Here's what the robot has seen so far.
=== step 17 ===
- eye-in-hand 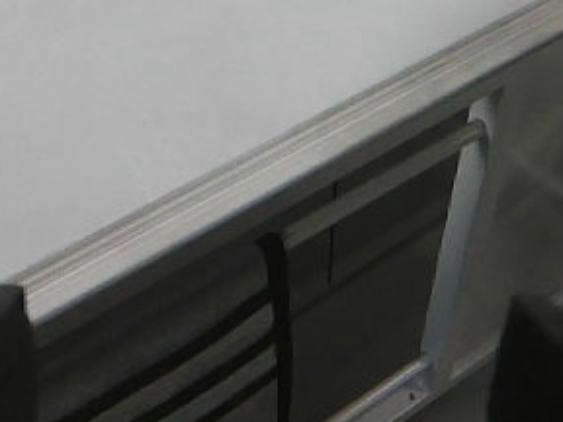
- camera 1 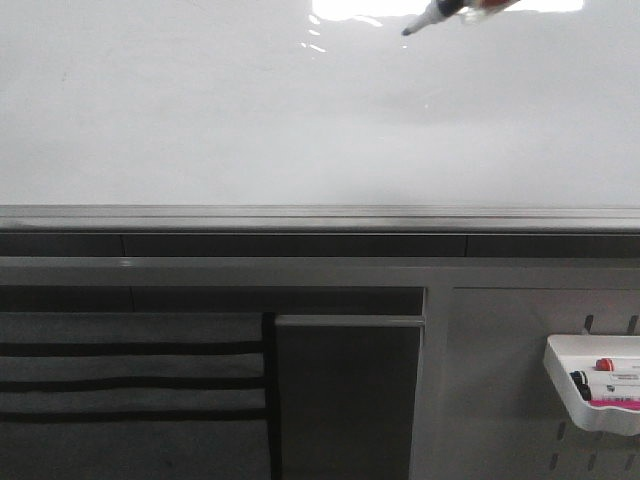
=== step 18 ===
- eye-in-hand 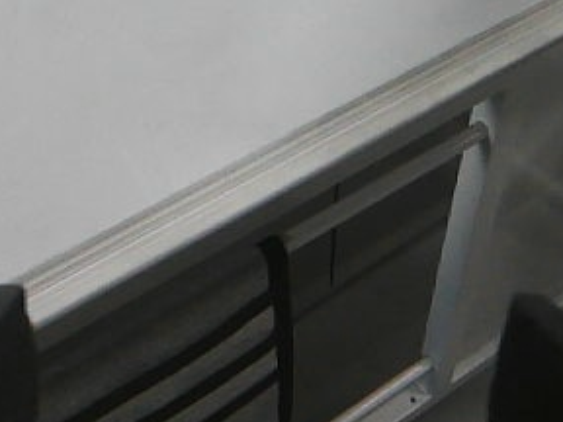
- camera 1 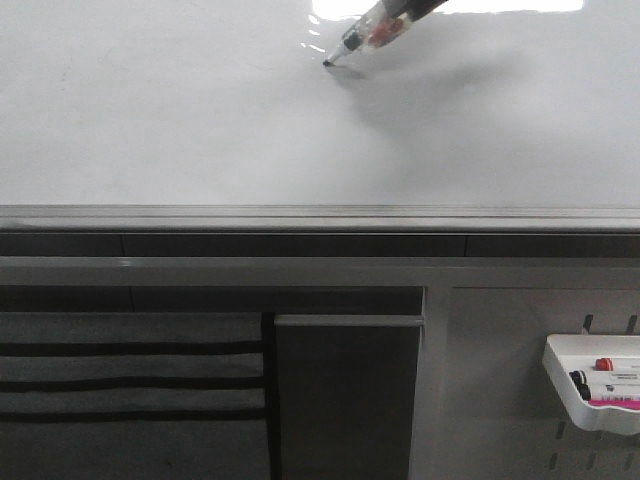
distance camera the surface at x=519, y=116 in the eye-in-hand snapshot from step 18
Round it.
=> Roughly 52 centimeters.
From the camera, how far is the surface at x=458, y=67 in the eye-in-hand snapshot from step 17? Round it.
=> Roughly 39 centimeters.
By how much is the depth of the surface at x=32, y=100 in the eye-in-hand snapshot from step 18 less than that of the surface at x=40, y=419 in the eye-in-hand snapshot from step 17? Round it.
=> 13 centimeters.
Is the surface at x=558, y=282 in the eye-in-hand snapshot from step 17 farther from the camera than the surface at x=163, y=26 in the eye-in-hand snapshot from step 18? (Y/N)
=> Y.
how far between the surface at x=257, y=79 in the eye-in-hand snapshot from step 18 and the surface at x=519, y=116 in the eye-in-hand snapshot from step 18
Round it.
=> Roughly 22 centimeters.
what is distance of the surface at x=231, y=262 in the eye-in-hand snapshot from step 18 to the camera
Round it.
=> Roughly 46 centimeters.
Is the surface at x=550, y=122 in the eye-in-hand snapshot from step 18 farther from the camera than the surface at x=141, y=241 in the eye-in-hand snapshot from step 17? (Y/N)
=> Y.
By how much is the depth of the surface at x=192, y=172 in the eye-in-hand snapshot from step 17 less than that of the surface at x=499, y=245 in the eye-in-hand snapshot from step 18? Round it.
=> 30 centimeters.
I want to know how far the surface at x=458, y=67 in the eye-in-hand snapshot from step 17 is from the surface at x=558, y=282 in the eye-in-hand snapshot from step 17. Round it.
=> Roughly 45 centimeters.
